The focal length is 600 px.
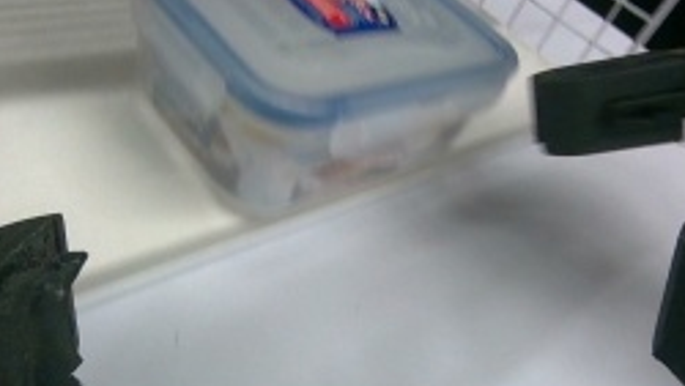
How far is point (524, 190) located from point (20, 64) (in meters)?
0.220

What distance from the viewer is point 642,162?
348 millimetres

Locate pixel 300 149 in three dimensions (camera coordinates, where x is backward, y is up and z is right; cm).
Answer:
(-17.2, 1.3, -1.2)

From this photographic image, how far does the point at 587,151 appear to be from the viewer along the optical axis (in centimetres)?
18.7

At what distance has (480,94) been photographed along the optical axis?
0.709 feet

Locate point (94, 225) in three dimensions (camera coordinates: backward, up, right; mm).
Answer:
(-170, -10, -73)

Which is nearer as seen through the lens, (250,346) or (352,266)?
(250,346)

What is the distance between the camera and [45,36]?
223mm

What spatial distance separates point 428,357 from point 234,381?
0.067 metres

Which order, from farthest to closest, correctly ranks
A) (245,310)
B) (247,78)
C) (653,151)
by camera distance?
1. (653,151)
2. (245,310)
3. (247,78)

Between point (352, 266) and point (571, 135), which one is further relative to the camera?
point (352, 266)

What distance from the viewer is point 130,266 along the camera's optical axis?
0.556 feet

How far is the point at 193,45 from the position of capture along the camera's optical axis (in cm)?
17.0

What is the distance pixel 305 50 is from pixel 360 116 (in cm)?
2.8

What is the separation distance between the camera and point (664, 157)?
0.364 metres

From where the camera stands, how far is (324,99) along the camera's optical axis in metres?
0.168

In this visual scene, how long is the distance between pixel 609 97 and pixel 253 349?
0.129 metres

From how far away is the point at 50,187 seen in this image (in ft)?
0.571

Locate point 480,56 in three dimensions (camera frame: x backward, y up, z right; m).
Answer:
(-0.220, 0.049, 0.049)

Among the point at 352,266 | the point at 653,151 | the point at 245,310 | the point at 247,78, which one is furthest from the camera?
the point at 653,151

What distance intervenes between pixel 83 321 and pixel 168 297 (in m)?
0.026

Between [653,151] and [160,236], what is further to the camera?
[653,151]

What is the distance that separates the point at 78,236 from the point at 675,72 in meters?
0.177
